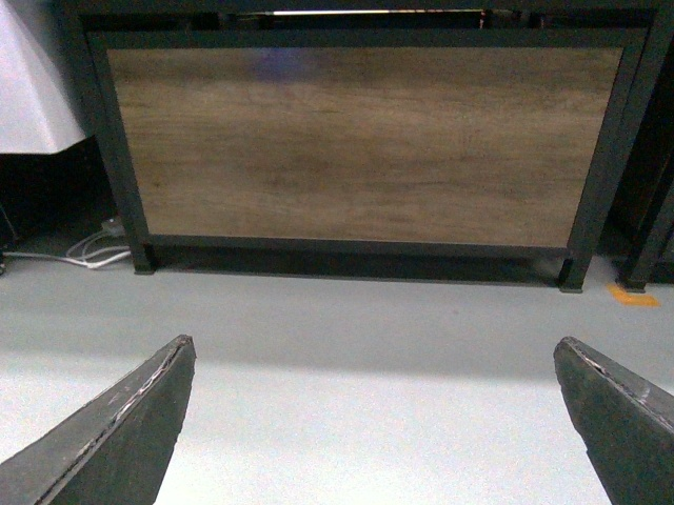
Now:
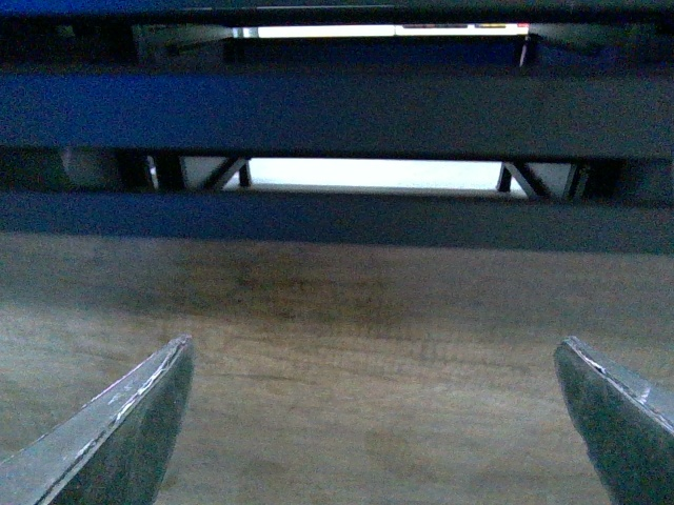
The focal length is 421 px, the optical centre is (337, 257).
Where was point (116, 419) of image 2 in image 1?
on the gripper
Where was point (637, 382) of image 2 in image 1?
on the gripper
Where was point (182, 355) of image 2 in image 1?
on the gripper
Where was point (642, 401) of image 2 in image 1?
on the gripper
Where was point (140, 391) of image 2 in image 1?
on the gripper
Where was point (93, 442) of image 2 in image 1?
on the gripper
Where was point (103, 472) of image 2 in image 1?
on the gripper
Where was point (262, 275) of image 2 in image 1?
moved
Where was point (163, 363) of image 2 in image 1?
on the gripper
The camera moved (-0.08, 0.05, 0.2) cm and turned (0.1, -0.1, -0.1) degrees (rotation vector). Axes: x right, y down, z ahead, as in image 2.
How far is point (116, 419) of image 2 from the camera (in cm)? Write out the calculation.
Same point in image 1: it moves with the camera, so can't triangulate
Depth by eye ≈ 7.0 cm
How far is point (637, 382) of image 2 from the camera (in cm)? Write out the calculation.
Same point in image 1: it moves with the camera, so can't triangulate
Depth by eye ≈ 8.0 cm
